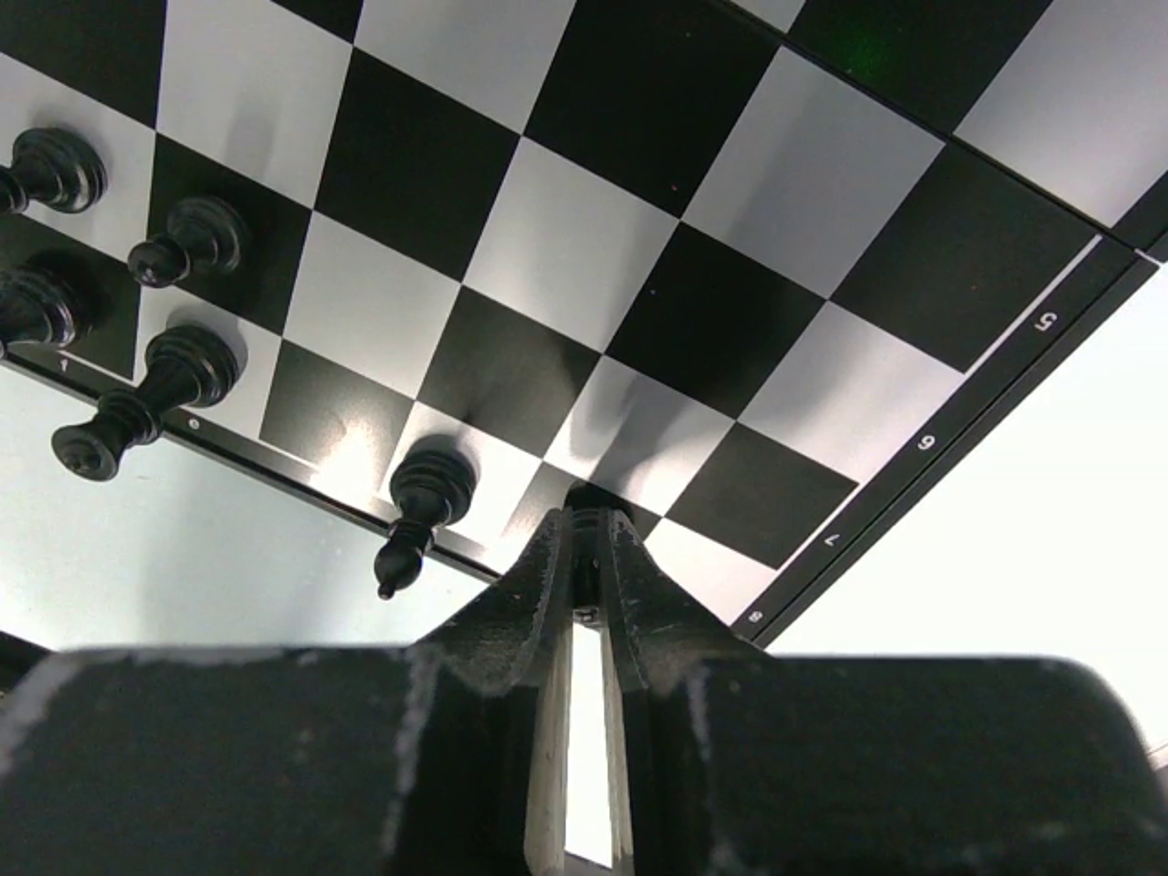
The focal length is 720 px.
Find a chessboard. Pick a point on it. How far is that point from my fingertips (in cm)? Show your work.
Where the fingertips would meet: pixel (586, 523), depth ≈ 14.9 cm
Chessboard: pixel (723, 263), depth ≈ 13.2 cm
Ahead = object depth - fingertip depth = 13.2 - 14.9 = -1.7 cm
Right of the fingertips ≈ 2.5 cm
Down from the fingertips ≈ -5.0 cm
Straight-line distance = √(ahead² + right² + down²) = √((-1.7)² + 2.5² + (-5.0)²) = 5.8 cm
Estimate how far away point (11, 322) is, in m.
0.15
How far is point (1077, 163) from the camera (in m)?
0.11
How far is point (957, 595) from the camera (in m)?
0.18
